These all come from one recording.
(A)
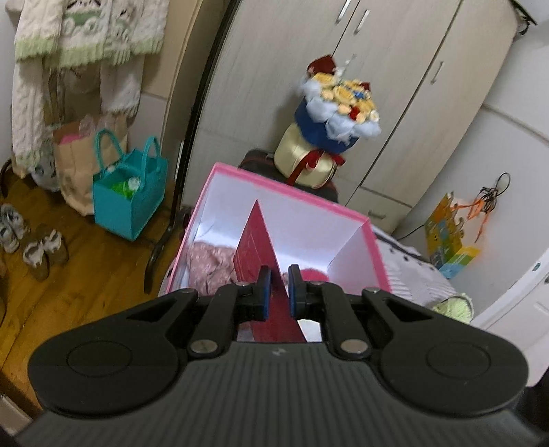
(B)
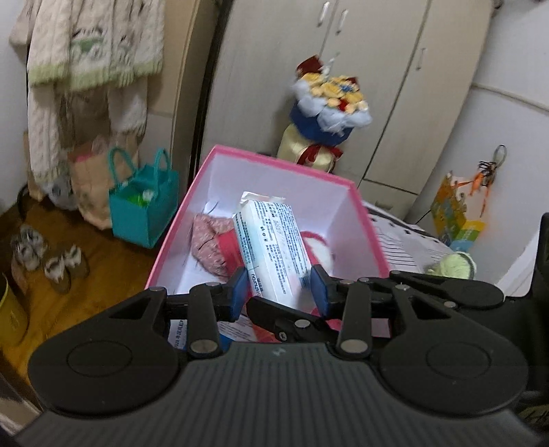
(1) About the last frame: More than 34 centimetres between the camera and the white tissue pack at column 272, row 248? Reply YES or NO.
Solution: NO.
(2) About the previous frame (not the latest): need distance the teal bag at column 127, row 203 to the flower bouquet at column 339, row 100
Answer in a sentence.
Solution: The distance is about 70.2 centimetres.
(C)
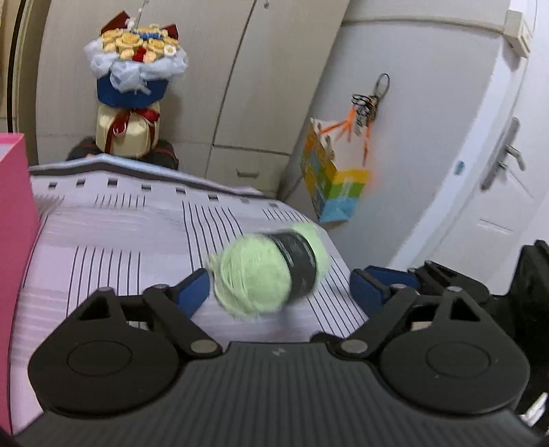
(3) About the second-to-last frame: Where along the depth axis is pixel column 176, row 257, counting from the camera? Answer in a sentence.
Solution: The depth is 23.1 centimetres.
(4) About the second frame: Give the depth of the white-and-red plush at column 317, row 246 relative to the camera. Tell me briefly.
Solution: About 28.6 centimetres.
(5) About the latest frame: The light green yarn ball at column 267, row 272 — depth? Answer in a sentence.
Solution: The depth is 20.4 centimetres.
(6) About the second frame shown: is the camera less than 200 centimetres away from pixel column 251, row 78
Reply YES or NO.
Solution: YES.
